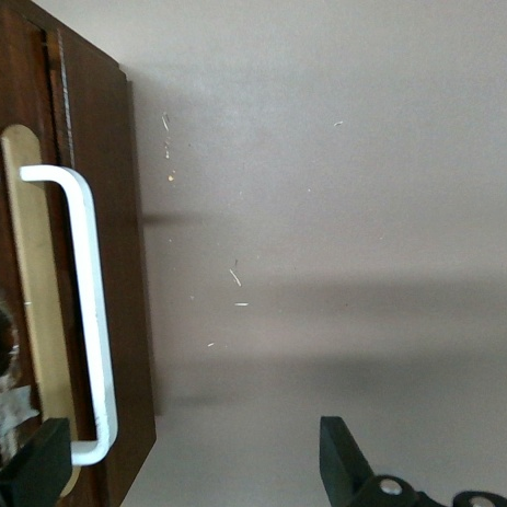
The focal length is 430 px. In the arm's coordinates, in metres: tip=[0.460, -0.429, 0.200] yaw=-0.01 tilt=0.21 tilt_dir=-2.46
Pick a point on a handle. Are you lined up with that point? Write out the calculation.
Handle: at (89, 453)
Where the gripper would land: (250, 285)
Error right in the picture ≈ -0.072 m
Error up in the picture ≈ -0.053 m
Picture right, in the arm's axes = (cos(yaw), sin(yaw)) = (cos(-0.01), sin(-0.01)) = (1.000, -0.010)
Picture up, in the arm's axes = (-sin(yaw), cos(yaw)) = (0.010, 1.000)
Move = error right × picture right + error up × picture up = -0.072 × (1.000, -0.010) + (-0.053) × (0.010, 1.000) = (-0.073, -0.052) m
Target = tip + move = (0.460, -0.429) + (-0.073, -0.052) = (0.387, -0.481) m
Distance to move = √((-0.073)² + (-0.052)²) = 0.090 m
Lined up (within 0.02 m)? 0.090 ≥ 0.02, so no
